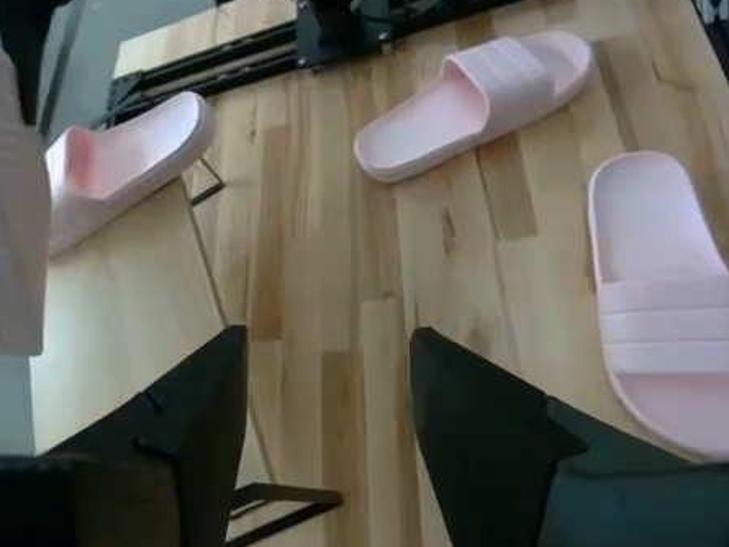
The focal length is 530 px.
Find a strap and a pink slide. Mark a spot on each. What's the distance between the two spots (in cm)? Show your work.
Strap: at (498, 63), depth ≈ 52.7 cm
Pink slide: at (687, 362), depth ≈ 37.9 cm
Gap in the image plane ≈ 28.2 cm
Depth gap = 52.7 - 37.9 = 14.8 cm
Straight-line distance = sqrt(gap in the image plane^2 + depth gap^2) = sqrt(28.2^2 + 14.8^2) = 31.8 cm
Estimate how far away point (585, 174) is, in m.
0.509
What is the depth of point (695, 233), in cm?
42.5
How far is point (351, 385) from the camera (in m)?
0.516
